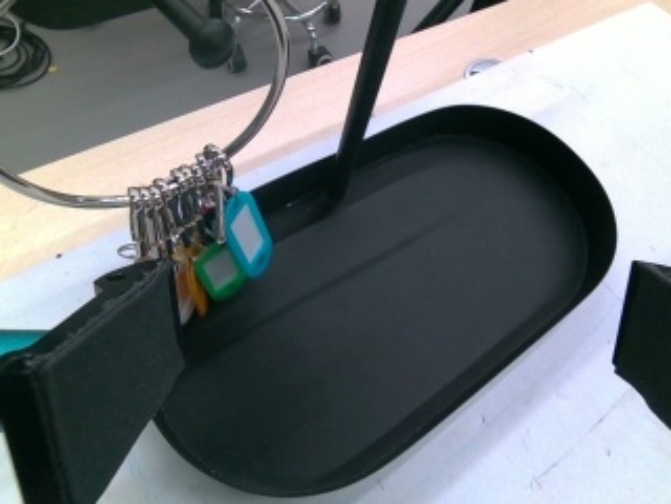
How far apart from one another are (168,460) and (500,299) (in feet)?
0.658

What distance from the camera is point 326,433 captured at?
0.746ft

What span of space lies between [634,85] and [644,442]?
312 millimetres

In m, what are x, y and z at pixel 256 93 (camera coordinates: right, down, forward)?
(-0.062, -0.125, 0.362)

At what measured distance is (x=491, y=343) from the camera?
0.852ft

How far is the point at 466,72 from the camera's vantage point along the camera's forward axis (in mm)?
396

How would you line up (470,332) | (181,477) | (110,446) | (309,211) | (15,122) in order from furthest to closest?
1. (15,122)
2. (309,211)
3. (470,332)
4. (181,477)
5. (110,446)

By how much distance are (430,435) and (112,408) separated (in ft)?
0.647

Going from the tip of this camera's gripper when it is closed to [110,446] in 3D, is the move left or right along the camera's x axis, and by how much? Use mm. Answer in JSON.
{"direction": "left", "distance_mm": 47}

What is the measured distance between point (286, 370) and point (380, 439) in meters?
0.059

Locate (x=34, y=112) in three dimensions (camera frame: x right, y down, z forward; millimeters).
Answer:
(-725, -337, 1118)

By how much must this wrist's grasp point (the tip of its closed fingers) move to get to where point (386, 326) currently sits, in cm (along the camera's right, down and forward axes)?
(1.5, 3.5, 14.5)

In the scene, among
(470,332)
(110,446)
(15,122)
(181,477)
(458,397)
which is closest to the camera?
(110,446)

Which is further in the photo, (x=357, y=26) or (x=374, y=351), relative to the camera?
(x=357, y=26)

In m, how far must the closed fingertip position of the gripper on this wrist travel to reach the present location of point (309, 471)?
0.146

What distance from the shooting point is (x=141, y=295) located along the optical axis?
79 mm

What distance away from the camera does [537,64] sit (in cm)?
39.1

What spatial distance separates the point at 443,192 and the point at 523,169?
0.069 metres

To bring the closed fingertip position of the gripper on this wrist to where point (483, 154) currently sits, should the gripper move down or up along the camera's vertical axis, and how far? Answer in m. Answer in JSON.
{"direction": "up", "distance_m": 0.079}

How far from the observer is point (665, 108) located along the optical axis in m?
0.385

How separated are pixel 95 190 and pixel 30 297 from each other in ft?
0.278

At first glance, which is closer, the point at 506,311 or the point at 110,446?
the point at 110,446

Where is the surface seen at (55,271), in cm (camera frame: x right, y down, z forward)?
(-15.3, 1.1, 25.4)

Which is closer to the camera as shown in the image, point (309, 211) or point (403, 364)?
point (403, 364)

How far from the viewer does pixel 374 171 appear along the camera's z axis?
30.9 centimetres

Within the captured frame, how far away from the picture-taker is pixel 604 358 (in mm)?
265

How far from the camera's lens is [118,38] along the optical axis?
126.7 cm
